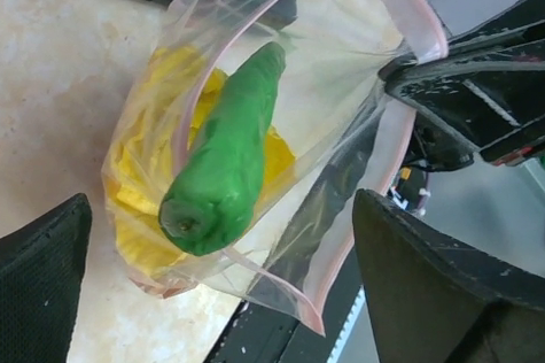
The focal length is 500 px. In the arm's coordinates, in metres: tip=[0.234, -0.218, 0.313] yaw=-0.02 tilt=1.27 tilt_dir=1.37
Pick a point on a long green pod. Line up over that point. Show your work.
Long green pod: pixel (208, 203)
Going straight down, the gripper lands at: (224, 202)
Gap right in the image ≈ -0.007 m
Gap up in the image ≈ -0.002 m
Image right, in the arm's axes = (cos(yaw), sin(yaw)) = (cos(-0.02), sin(-0.02)) = (1.000, -0.020)
Image up, in the arm's axes = (-sin(yaw), cos(yaw)) = (0.020, 1.000)
Move = gap right × image right + gap up × image up = -0.007 × (1.000, -0.020) + (-0.002) × (0.020, 1.000) = (-0.007, -0.002) m
Target = tip + move = (0.234, -0.218) + (-0.007, -0.002) = (0.227, -0.220) m
Distance to move = √((-0.007)² + (-0.002)²) = 0.007 m
Lined up already (within 0.02 m)? 0.007 < 0.02, so yes
